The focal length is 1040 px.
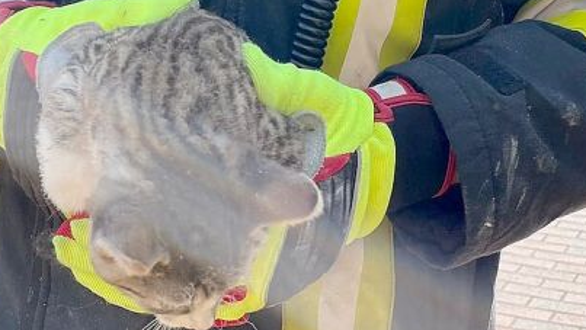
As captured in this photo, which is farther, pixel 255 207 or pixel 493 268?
pixel 493 268

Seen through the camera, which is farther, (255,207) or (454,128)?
(454,128)

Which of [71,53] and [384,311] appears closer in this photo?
[71,53]

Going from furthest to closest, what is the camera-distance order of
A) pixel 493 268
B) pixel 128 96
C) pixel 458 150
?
pixel 493 268
pixel 458 150
pixel 128 96

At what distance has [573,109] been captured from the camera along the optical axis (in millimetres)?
1282

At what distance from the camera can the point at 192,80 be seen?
3.48 ft

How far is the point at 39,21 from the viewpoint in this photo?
116 centimetres

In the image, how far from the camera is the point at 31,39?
114 centimetres

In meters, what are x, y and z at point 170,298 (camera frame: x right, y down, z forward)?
(-0.13, 0.14, 1.07)

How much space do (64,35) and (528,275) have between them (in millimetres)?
4593

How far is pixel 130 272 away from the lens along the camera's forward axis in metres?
1.03

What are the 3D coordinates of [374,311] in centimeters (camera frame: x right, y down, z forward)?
(10, 19, 136)

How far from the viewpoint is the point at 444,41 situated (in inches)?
53.4

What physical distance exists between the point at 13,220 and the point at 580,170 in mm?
767

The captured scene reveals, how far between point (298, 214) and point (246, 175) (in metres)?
0.07

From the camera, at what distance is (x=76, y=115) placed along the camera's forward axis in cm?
105

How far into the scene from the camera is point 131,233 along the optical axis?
3.31 ft

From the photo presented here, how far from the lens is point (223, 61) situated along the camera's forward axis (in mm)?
1089

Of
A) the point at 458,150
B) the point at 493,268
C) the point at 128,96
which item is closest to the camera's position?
the point at 128,96

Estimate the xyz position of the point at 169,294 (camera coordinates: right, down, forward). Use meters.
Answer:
(-0.13, 0.13, 1.07)

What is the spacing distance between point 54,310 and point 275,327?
0.30 m

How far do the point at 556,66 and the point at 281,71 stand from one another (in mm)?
374

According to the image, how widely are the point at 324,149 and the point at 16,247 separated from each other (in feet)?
1.84
